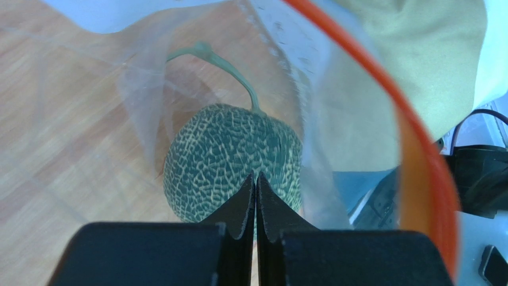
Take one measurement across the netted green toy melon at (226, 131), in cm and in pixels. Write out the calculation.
Actual size ≈ 8.5 cm
Edges: (178, 131), (295, 133)
Apparent size = √((295 - 178)² + (133 - 131)²) = 117 px
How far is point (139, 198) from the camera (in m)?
0.249
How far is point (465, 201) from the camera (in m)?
0.319
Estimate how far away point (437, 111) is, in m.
0.255
